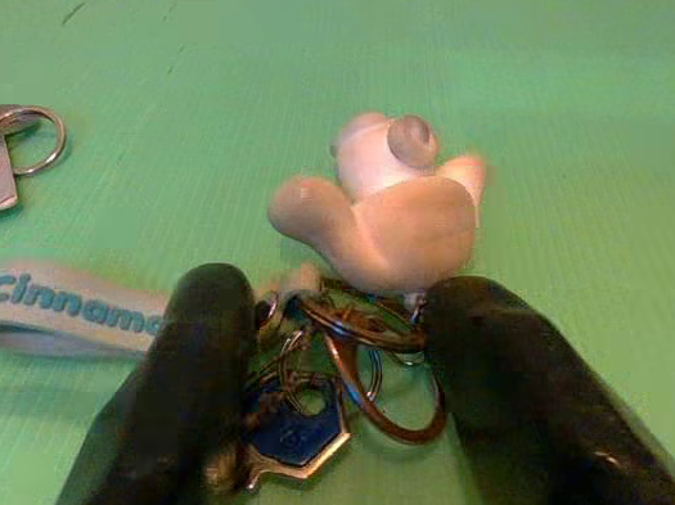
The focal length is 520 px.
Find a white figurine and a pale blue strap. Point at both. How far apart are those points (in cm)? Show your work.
White figurine: at (391, 211), depth ≈ 9.2 cm
Pale blue strap: at (58, 309), depth ≈ 9.7 cm
Difference in the image plane ≈ 6.4 cm
Depth difference = 9.7 - 9.2 = 0.5 cm
Total distance = sqrt(difference in the image plane^2 + depth difference^2) = sqrt(6.4^2 + 0.5^2) = 6.4 cm
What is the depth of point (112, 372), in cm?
9.5
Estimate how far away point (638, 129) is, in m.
0.14
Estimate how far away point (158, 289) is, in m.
0.11
